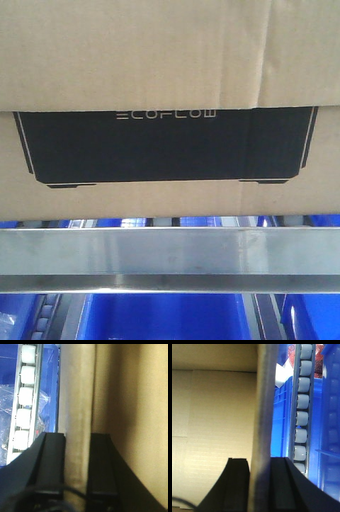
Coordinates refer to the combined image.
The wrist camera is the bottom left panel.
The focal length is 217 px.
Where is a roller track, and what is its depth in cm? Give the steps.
Pixel: (25, 394)
Opposite edges: (15, 384), (39, 386)
Apparent span = √((39 - 15)² + (386 - 384)²) = 24 px
True span ≈ 4.3 cm
Distance = focal length × true span / apparent span = 217 × 4.3 / 24 = 38.9 cm
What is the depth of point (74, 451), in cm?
8.8
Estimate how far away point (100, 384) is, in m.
0.31
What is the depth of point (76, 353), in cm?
8.8
